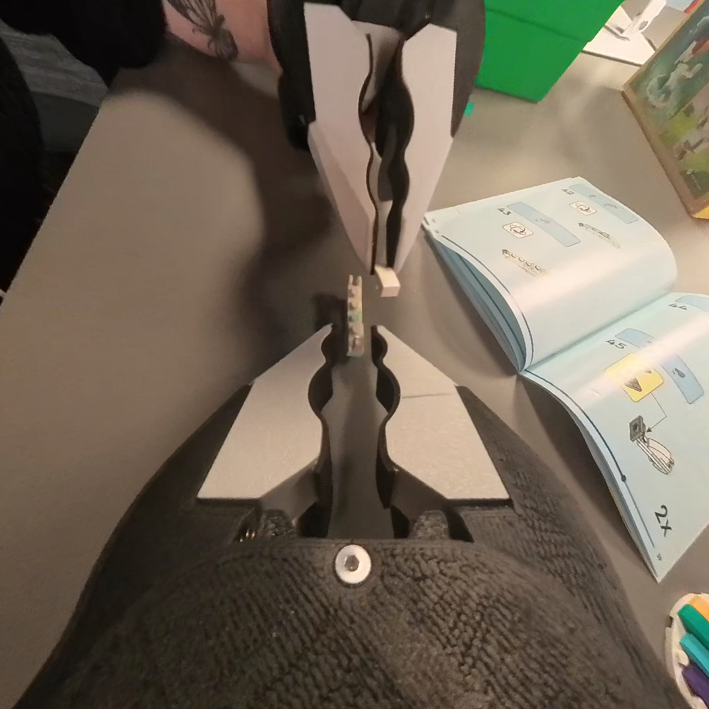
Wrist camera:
From where this photo was taken, how far away is pixel (13, 2), in meters? Answer: 0.199
What is the depth value of pixel (323, 204), in meters? Answer: 0.201
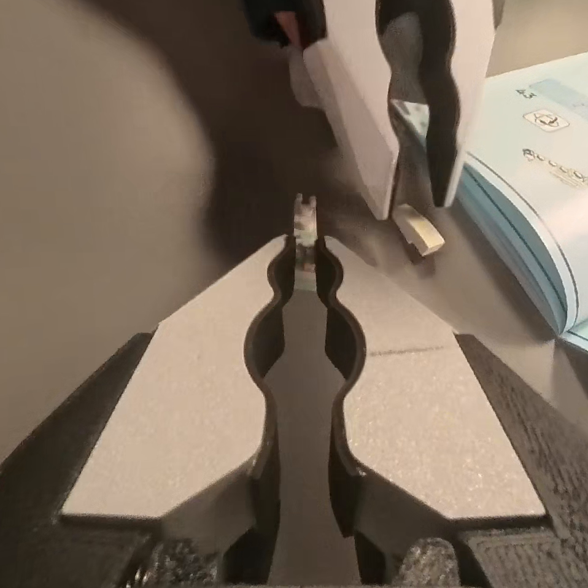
From where this photo was taken, how far away is pixel (42, 158), in meters? Answer: 0.184
What is the depth value of pixel (154, 108), in meters? Answer: 0.203
